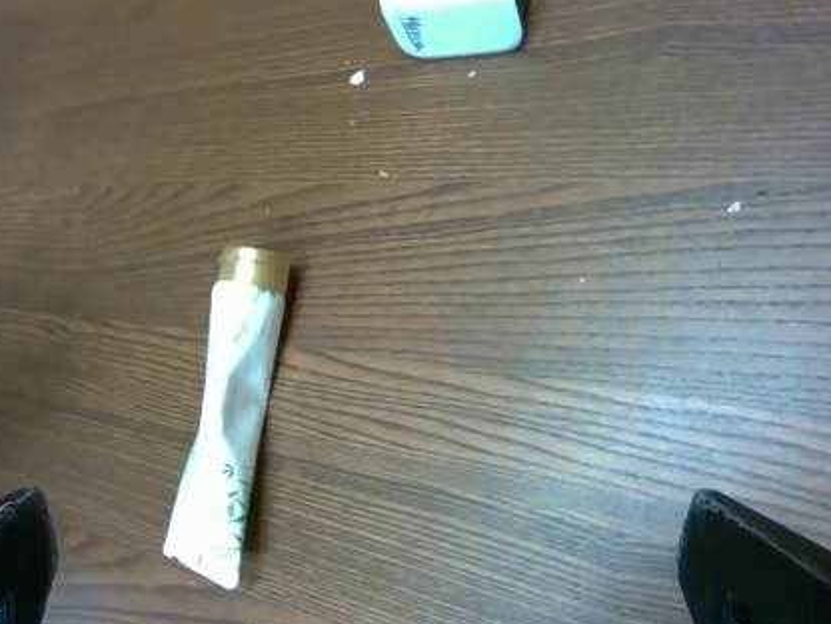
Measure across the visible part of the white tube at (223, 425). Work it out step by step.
True size ≈ 21.0 cm
Opposite edges: (200, 572), (253, 248)
Apparent size = √((253 - 200)² + (572 - 248)²) = 328 px
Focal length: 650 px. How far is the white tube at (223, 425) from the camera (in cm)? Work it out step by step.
Depth = focal length · true size / apparent size = 650 · 21.0 / 328 = 41.6 cm
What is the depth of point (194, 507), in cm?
41.7
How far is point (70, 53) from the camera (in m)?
0.667
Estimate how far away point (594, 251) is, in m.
0.373
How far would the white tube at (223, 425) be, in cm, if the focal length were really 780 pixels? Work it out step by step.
Depth = focal length · true size / apparent size = 780 · 21.0 / 328 = 49.9 cm
